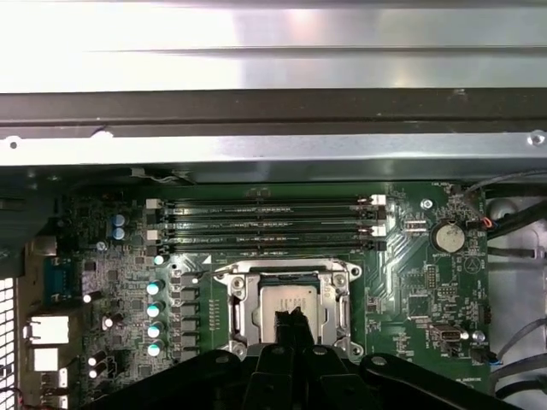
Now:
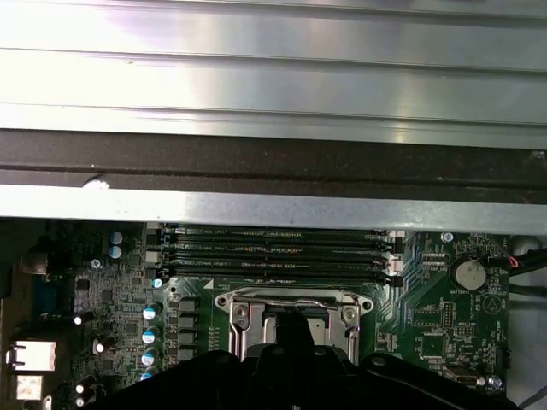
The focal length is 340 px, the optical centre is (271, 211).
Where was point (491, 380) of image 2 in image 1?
[474, 335]
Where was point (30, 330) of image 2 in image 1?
[43, 308]
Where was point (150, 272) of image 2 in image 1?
[152, 250]
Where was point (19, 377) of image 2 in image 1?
[36, 351]
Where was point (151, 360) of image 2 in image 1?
[157, 332]
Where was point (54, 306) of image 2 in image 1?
[64, 286]
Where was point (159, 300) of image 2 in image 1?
[161, 277]
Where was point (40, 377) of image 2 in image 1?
[56, 350]
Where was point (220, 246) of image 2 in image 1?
[215, 223]
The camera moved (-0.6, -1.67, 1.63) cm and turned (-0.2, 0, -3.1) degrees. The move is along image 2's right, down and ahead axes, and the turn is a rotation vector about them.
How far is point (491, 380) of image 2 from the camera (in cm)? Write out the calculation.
In image 1: (474, 335)
Lens distortion: small
Corrected for the turn = (474, 335) rotated by (0.2, 0, 3.1) degrees = (467, 344)
Parallax in y = 344 - 380 = -36 px
Pixels from centre = 344 - 211 = 133 px
Depth = (focal length · move down - pixels from centre · move ahead) / parallax = (340 · (-1.67) - 133 · 1.63) / (-36) = (-567.8 - 216.79) / (-36) = -784.59 / (-36) = 21.8 cm
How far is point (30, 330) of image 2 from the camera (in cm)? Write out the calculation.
In image 1: (43, 308)
Lens distortion: small
Corrected for the turn = (43, 308) rotated by (0.2, 0, 3.1) degrees = (38, 294)
Parallax in y = 294 - 330 = -36 px
Pixels from centre = 294 - 211 = 83 px
Depth = (focal length · move down - pixels from centre · move ahead) / parallax = (340 · (-1.67) - 83 · 1.63) / (-36) = (-567.8 - 135.29) / (-36) = -703.09 / (-36) = 19.5 cm
